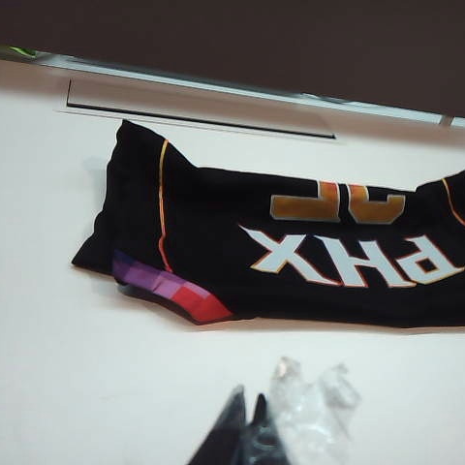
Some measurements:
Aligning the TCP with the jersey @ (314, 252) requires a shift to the right.
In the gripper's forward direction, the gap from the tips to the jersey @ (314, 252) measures 27.4 centimetres.
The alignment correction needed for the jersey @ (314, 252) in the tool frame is 2.6 centimetres to the right and 12.7 centimetres down.
